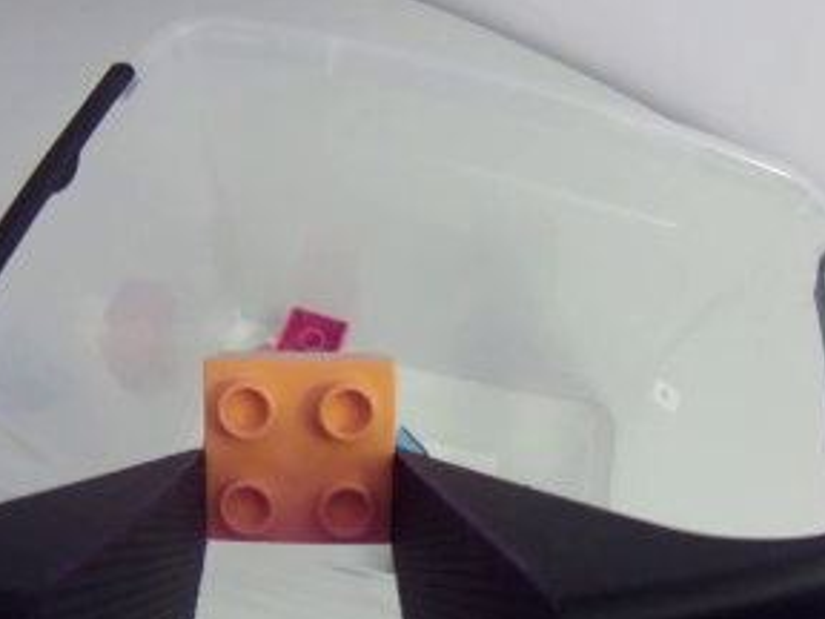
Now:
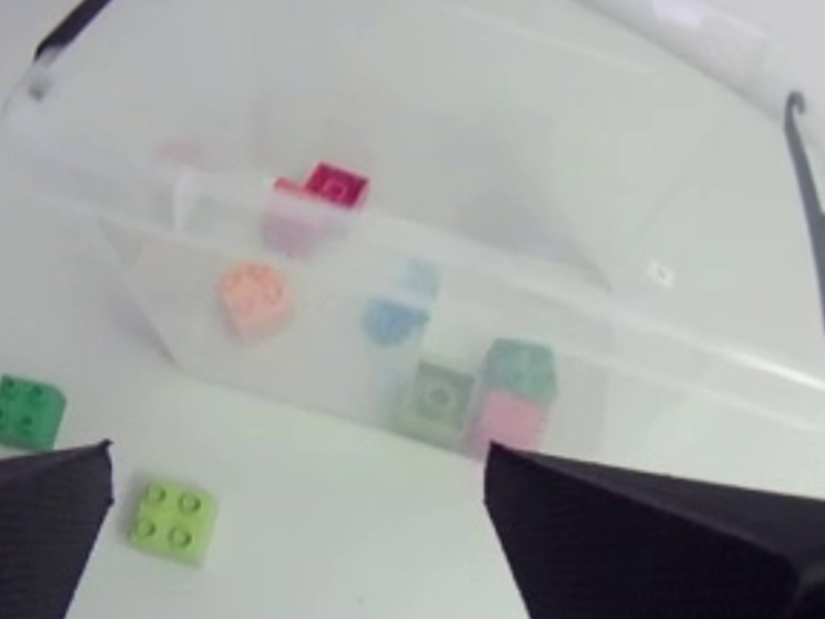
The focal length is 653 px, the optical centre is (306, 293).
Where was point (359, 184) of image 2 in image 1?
[339, 329]
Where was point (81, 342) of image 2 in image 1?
hidden
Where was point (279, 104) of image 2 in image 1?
[248, 248]
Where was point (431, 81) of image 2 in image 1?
[416, 229]
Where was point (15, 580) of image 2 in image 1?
on the gripper
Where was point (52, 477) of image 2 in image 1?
on the gripper
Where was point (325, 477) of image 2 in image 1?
out of view
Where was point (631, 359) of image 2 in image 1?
out of view
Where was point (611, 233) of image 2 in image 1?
[614, 368]
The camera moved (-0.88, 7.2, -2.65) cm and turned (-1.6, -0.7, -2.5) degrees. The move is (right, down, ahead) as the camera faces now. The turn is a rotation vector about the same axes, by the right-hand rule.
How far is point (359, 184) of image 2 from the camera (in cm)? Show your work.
Match in image 1: (339, 329)
Lens distortion: small
Corrected for the turn = (339, 329) rotated by (1.6, 0.7, 2.5) degrees = (346, 312)
Parallax in y = 312 - 184 = 128 px
Pixels from centre = 312 - 293 = 19 px
Depth = (focal length × move down - pixels from centre × move ahead) / parallax = (653 × 7.2 - 19 × (-2.65)) / 128 = (4701.6 - (-50.35)) / 128 = 4751.95 / 128 = 37.1 cm
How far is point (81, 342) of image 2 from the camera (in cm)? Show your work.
Match in image 1: hidden, so can't triangulate
Depth ≈ 33.5 cm
